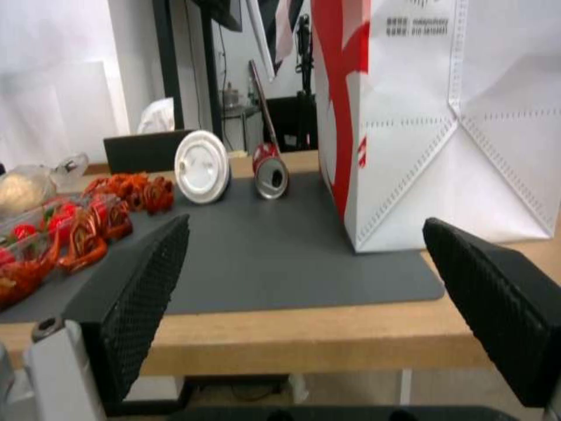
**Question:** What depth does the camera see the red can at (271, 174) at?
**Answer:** 46.2 cm

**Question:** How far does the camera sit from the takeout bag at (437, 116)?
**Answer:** 25.5 cm

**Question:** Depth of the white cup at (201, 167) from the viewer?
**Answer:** 45.7 cm

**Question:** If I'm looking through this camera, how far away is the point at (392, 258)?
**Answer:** 26.7 cm

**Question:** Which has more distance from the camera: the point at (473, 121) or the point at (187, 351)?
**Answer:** The point at (473, 121)

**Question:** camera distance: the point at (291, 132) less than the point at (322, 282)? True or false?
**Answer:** False

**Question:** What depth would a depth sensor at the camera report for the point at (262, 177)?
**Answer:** 46.2 cm

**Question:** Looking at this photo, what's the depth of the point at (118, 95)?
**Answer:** 80.3 cm

